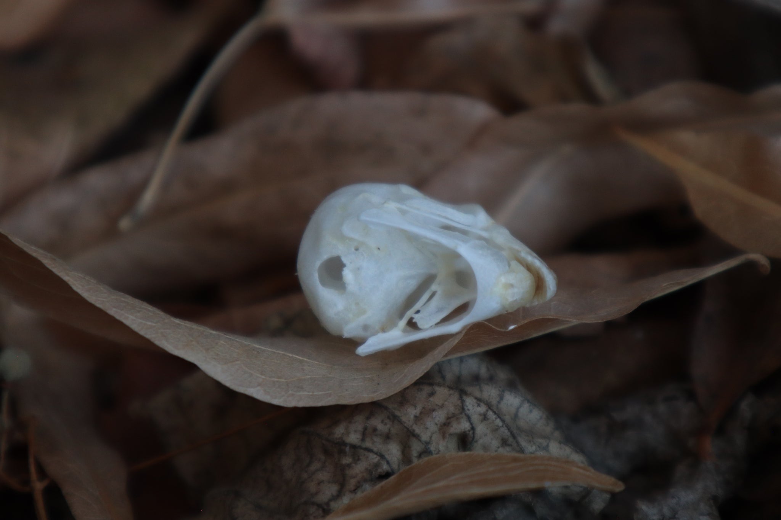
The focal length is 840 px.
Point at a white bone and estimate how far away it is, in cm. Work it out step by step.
Pixel: (412, 266)
Edges: (300, 259), (555, 277)
Apparent size = sqrt((555 - 300)^2 + (277 - 259)^2) = 256 px
True size ≈ 2.4 cm
Depth = focal length * true size / apparent size = 840 * 2.4 / 256 = 7.9 cm
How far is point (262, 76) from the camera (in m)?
0.12
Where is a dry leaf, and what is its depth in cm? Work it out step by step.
Pixel: (588, 294)
Edges: (447, 355), (766, 259)
Apparent size = sqrt((766 - 447)^2 + (355 - 259)^2) = 333 px
True size ≈ 3.2 cm
Depth = focal length * true size / apparent size = 840 * 3.2 / 333 = 8.1 cm
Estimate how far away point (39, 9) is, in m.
0.12
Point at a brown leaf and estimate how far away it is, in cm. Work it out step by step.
Pixel: (254, 175)
Edges: (8, 229), (492, 112)
Apparent size = sqrt((492 - 8)^2 + (229 - 112)^2) = 498 px
True size ≈ 6.3 cm
Depth = focal length * true size / apparent size = 840 * 6.3 / 498 = 10.6 cm
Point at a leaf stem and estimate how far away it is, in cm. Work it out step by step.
Pixel: (191, 114)
Edges: (122, 231), (262, 9)
Apparent size = sqrt((262 - 122)^2 + (231 - 9)^2) = 262 px
True size ≈ 3.5 cm
Depth = focal length * true size / apparent size = 840 * 3.5 / 262 = 11.2 cm
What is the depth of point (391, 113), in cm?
10.7
